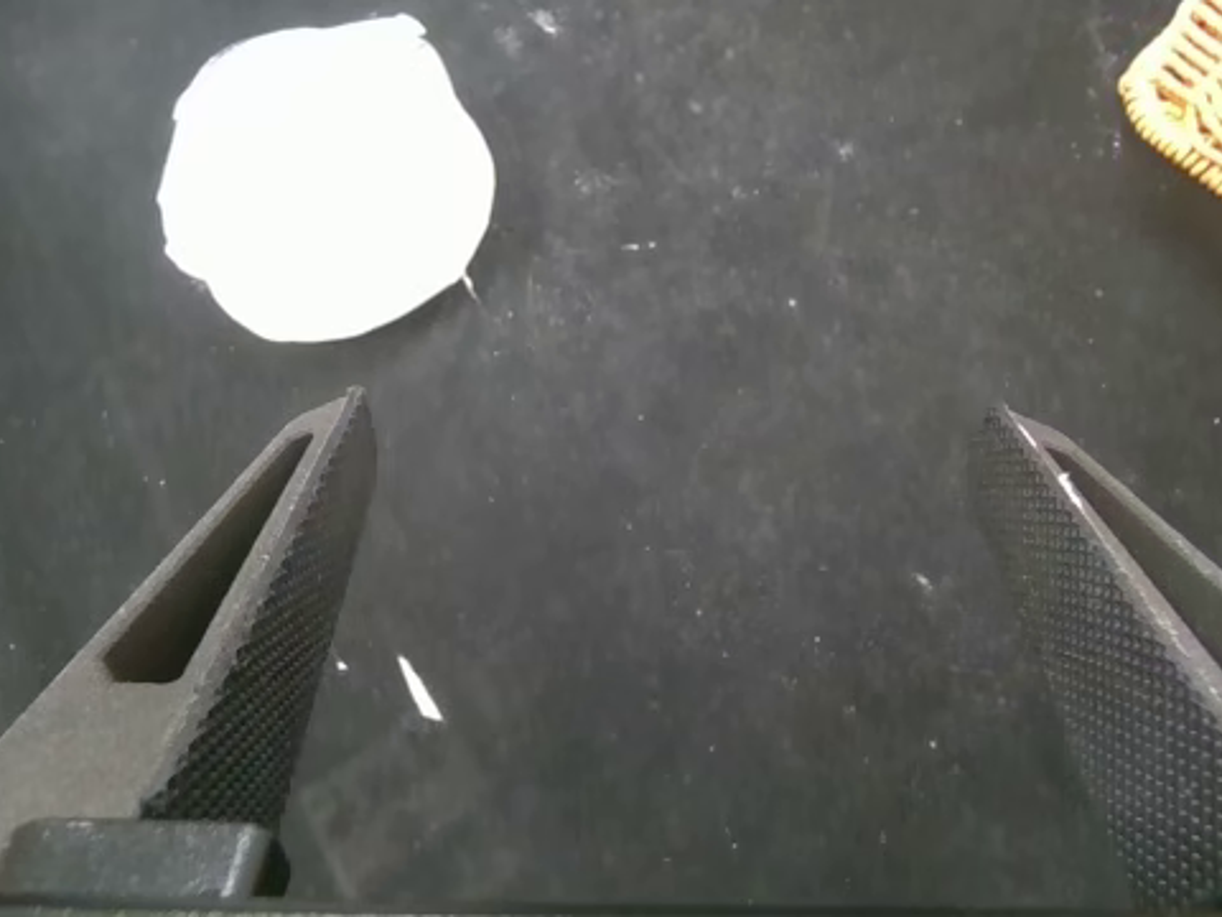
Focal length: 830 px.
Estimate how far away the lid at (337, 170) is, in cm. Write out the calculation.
Real size ≈ 11.4 cm
Opposite edges: (168, 255), (461, 109)
Size in the image = √((461 - 168)² + (255 - 109)²) = 327 px
Distance from the camera = focal length × real size / size in the image = 830 × 11.4 / 327 = 28.9 cm
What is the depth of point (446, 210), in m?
0.28
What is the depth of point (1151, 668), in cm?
8.3
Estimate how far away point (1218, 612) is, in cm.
8.6
